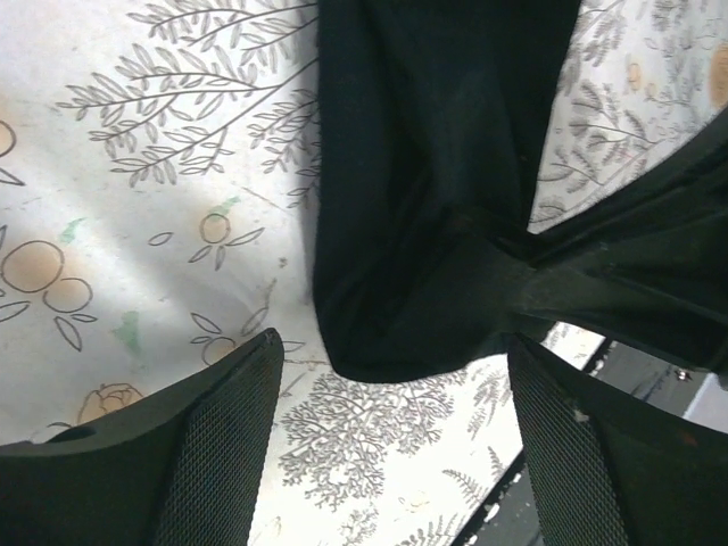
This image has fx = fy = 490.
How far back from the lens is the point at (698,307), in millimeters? 149
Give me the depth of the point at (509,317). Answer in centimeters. 18.2
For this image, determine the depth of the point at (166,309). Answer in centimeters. 13.8
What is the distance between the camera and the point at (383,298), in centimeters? 17.1
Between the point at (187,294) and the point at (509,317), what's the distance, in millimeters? 113
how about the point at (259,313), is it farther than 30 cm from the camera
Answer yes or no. no
